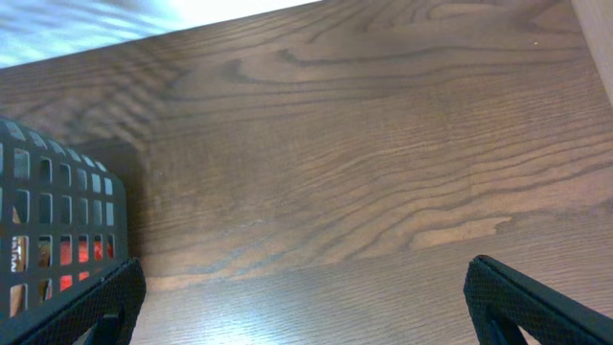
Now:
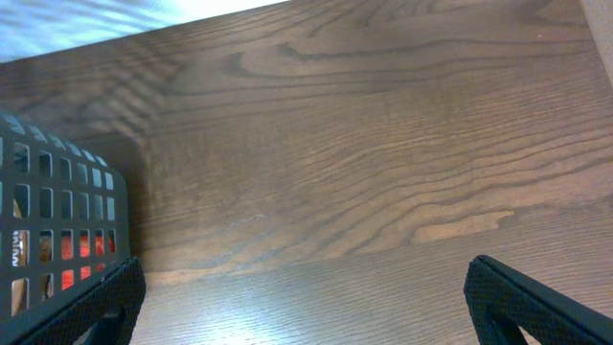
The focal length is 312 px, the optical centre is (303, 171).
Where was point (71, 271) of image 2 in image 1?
[69, 276]
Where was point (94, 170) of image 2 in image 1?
[93, 175]
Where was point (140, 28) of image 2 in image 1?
[139, 34]
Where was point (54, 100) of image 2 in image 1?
[53, 105]
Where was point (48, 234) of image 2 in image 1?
[47, 239]
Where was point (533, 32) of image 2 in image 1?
[529, 39]
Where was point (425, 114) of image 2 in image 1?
[423, 120]
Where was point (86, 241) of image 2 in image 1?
[85, 247]
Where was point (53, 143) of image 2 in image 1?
[52, 148]
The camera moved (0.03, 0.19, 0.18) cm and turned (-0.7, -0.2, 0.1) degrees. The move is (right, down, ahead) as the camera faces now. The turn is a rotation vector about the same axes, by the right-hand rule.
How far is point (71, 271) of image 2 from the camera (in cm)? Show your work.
Match in image 1: (69, 276)
Lens distortion: small
Without the rotation = (69, 276) rotated by (0.7, 0.2, -0.1) degrees = (72, 272)
Disparity in x = 72 - 71 = 1 px, too small to triangulate
Depth by eye ≈ 27.8 cm
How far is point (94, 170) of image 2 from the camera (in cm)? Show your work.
Match in image 1: (93, 175)
Lens distortion: small
Without the rotation = (93, 175) rotated by (0.7, 0.2, -0.1) degrees = (95, 172)
Disparity in y = 172 - 170 = 2 px, too small to triangulate
Depth by eye ≈ 33.5 cm
